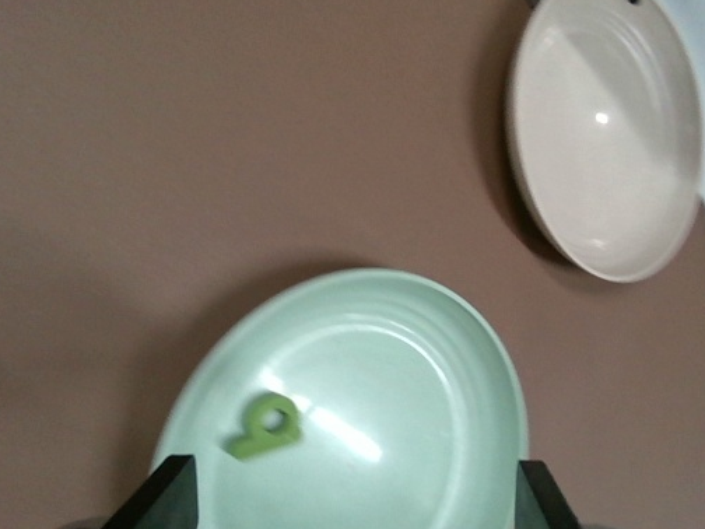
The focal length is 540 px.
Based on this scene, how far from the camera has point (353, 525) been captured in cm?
27.2

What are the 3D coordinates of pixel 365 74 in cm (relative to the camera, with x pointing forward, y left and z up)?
(28.5, -0.7, 9.9)

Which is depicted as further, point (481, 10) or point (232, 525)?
point (481, 10)

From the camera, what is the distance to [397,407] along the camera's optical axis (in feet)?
0.938

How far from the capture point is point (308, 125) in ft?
0.884

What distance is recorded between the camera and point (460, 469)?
0.302m

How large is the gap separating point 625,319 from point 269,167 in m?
0.286

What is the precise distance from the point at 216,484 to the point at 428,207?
17.6cm

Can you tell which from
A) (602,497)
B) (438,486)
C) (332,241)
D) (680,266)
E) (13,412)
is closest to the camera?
(13,412)

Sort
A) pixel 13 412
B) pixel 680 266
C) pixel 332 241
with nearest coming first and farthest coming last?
pixel 13 412
pixel 332 241
pixel 680 266

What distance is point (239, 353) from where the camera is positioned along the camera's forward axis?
9.36 inches

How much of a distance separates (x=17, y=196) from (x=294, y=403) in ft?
0.466

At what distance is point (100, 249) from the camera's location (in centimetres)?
22.5

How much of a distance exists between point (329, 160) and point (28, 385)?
0.161 meters

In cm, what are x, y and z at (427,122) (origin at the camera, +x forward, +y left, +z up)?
(30.3, -4.2, 7.9)

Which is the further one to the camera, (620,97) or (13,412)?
(620,97)

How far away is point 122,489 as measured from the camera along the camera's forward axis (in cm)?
22.6

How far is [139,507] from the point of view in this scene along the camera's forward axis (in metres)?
0.123

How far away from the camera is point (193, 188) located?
0.243 metres

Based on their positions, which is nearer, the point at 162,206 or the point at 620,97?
the point at 162,206

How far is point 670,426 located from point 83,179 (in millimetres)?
440

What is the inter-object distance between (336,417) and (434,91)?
186 millimetres

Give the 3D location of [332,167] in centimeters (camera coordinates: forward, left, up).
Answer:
(27.5, 1.0, 4.9)
